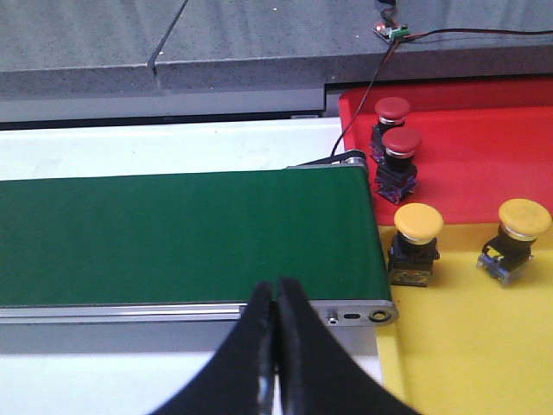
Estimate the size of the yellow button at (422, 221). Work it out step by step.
Physical size ≈ 3.7 cm
Opposite edges: (394, 221), (442, 221)
Apparent size = 442 - 394 = 48 px
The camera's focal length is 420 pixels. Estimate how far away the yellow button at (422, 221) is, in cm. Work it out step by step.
Depth = focal length · physical size / apparent size = 420 · 3.7 / 48 = 32.4 cm
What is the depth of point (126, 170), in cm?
54.5
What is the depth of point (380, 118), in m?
0.464
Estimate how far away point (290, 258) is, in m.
0.335
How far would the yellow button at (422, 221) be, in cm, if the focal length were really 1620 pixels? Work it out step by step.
Depth = focal length · physical size / apparent size = 1620 · 3.7 / 48 = 124.9 cm
